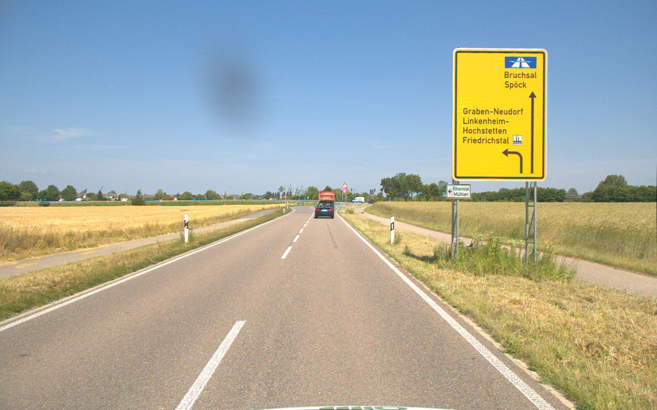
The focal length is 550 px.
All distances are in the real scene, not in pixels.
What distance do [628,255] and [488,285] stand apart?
9106mm

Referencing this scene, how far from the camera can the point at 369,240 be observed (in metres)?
22.4

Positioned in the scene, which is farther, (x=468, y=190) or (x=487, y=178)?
(x=487, y=178)

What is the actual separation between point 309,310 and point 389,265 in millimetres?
5846

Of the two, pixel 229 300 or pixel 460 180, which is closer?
pixel 229 300

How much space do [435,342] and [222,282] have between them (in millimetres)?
5517

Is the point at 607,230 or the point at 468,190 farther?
the point at 607,230

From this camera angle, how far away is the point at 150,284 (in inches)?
410

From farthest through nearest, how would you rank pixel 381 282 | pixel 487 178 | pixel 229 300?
pixel 487 178, pixel 381 282, pixel 229 300

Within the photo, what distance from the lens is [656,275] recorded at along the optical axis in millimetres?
14154

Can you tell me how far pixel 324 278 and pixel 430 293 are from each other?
2.56 metres

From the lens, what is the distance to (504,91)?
1324 cm

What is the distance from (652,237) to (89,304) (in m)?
17.3

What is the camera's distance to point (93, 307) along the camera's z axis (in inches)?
322

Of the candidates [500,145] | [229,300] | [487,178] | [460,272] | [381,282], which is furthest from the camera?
[487,178]

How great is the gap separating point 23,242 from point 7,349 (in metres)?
18.2

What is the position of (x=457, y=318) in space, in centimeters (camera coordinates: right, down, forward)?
(166, 150, 743)

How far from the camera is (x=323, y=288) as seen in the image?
9.86 metres

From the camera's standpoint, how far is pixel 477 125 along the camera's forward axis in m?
13.2

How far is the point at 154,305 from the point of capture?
831 cm

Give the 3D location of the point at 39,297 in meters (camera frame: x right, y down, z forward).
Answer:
(-4.69, 1.46, 8.80)

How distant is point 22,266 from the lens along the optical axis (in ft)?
54.0

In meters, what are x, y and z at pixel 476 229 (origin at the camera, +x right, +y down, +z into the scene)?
(8.80, 1.66, 34.16)
